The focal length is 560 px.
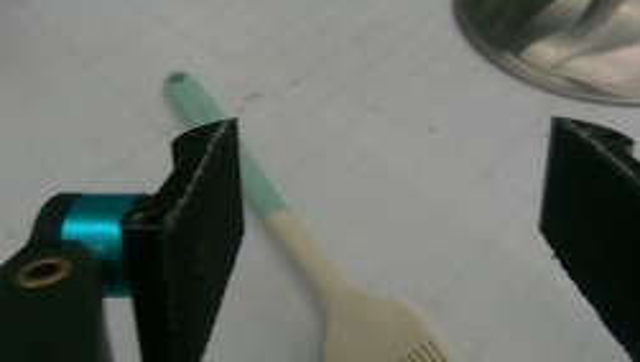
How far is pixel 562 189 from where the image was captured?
9.6 cm

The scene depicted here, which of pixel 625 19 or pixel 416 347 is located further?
pixel 625 19

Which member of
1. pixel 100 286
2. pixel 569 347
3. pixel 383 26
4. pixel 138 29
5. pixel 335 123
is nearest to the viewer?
pixel 100 286

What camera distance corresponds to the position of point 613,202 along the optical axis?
0.08 m

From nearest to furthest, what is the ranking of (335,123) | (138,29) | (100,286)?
1. (100,286)
2. (335,123)
3. (138,29)

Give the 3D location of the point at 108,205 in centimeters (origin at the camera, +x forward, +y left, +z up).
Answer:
(7.9, 3.0, -0.3)

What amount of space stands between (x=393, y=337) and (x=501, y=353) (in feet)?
0.10

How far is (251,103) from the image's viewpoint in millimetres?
253

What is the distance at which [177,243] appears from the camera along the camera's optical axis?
0.07 m

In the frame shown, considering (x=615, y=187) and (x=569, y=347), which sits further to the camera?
(x=569, y=347)

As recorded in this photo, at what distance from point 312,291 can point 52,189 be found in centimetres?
12.2

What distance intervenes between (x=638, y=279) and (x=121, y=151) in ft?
0.70

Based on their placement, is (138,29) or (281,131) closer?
(281,131)

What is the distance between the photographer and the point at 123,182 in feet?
0.76

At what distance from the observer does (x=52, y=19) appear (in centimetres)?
32.3

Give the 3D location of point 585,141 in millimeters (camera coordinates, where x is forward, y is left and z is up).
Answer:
(89, -43, 6)

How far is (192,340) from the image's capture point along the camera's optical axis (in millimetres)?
75

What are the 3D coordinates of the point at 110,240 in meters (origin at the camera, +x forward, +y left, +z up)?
(0.075, 0.028, -0.008)

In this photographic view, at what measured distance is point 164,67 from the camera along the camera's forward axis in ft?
0.91

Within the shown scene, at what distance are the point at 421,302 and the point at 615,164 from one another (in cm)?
10.8

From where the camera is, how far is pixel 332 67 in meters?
0.26

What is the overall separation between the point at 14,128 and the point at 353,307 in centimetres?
18.7
